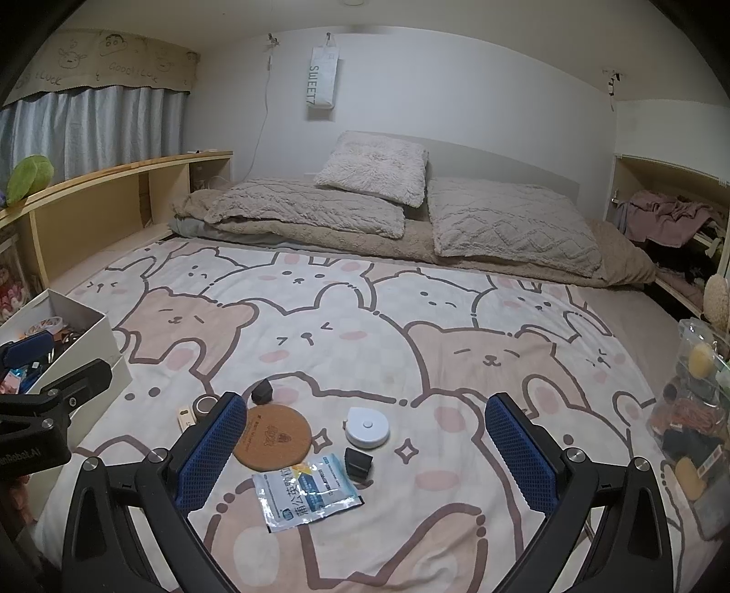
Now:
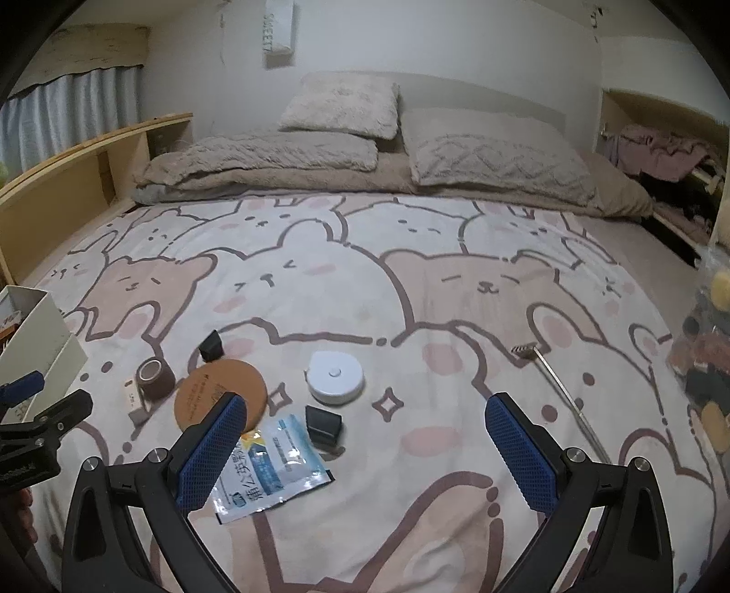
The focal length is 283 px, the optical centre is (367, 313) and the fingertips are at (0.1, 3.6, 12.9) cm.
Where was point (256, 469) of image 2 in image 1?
[304, 492]
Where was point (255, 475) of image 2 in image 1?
[303, 497]
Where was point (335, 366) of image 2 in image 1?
[368, 420]
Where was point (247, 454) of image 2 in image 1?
[297, 480]
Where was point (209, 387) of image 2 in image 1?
[262, 426]
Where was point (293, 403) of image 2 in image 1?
[333, 445]
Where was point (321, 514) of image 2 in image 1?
[352, 528]
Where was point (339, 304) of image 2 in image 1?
[369, 367]
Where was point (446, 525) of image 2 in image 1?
[445, 540]
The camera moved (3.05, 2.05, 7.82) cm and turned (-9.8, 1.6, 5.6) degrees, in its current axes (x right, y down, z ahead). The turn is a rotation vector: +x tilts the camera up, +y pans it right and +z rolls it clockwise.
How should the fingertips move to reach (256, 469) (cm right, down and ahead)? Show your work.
In image 1: (304, 492)
Lens distortion: too large to triangulate
Depth ~ 17.9 cm
Right of the camera ~ -8.5 cm
Down from the camera ~ 11.9 cm
From the fingertips = (right, down, depth) - fingertips = (-8.5, 11.9, 17.9) - (0.1, 3.6, 12.9) = (-8.6, 8.3, 5.0) cm
Between the fingers? no
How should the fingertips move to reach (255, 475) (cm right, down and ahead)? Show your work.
In image 1: (303, 497)
Lens distortion: too large to triangulate
Depth ~ 17.5 cm
Right of the camera ~ -8.5 cm
Down from the camera ~ 12.2 cm
From the fingertips = (right, down, depth) - fingertips = (-8.5, 12.2, 17.5) - (0.1, 3.6, 12.9) = (-8.6, 8.6, 4.6) cm
Between the fingers? no
